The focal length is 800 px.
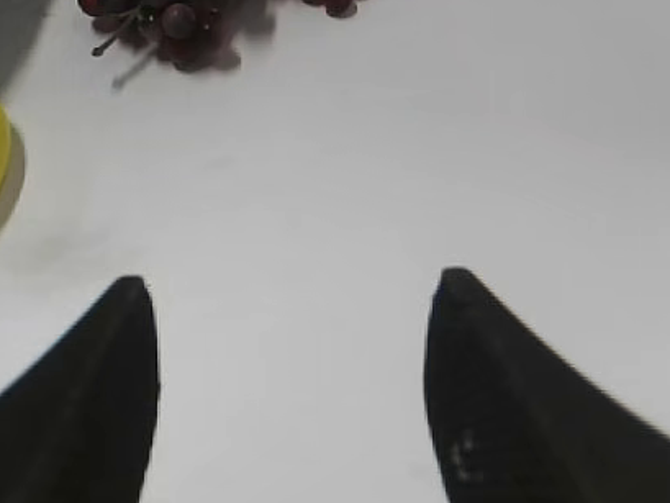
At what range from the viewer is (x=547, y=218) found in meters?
0.397

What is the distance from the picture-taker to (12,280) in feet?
1.234

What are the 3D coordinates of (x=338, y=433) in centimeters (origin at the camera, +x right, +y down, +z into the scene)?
(0.1, 7.5, 34.5)

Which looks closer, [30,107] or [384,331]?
[384,331]

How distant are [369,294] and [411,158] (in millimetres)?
82

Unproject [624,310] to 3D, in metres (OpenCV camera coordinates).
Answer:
(0.130, 0.026, 0.374)

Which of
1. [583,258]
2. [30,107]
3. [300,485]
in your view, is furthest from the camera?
[30,107]

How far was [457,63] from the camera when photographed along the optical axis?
0.450 meters

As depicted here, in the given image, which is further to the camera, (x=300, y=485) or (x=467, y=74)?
(x=467, y=74)

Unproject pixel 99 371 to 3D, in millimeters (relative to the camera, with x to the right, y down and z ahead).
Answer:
(-26, 13, 89)

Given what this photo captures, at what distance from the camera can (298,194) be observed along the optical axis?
15.86 inches

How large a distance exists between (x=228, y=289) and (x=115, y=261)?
57 millimetres

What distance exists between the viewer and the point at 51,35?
45.6cm

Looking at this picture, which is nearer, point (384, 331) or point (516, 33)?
point (384, 331)

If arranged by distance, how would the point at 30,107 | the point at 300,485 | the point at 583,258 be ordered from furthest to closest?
1. the point at 30,107
2. the point at 583,258
3. the point at 300,485

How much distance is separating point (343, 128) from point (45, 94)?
6.55 inches

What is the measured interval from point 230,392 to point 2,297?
0.117 metres

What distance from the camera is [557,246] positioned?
1.278 ft

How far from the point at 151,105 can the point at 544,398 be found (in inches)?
14.81

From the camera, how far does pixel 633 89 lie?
1.443ft

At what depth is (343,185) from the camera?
1.332 feet

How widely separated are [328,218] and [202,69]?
0.403 feet

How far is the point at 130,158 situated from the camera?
41.3cm
